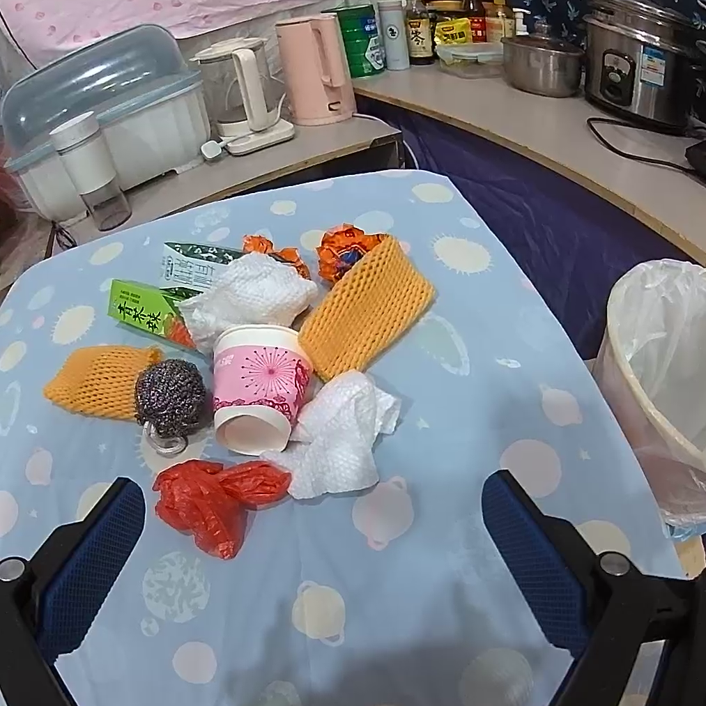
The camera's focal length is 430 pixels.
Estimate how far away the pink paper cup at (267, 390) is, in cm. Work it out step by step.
Physical span: about 7.0 cm
Edge pixels: (212, 390), (310, 390)
Span in pixels = 310 - 212 = 98 px
Depth = focal length * physical span / span in pixels = 430 * 7.0 / 98 = 30.7 cm
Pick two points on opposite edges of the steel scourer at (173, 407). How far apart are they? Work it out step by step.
Physical span: about 6.2 cm
Edge pixels: (154, 365), (188, 439)
Span in pixels = sqrt((188 - 154)^2 + (439 - 365)^2) = 81 px
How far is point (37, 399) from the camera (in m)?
0.381
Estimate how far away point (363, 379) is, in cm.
29.1
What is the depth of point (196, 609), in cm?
23.7
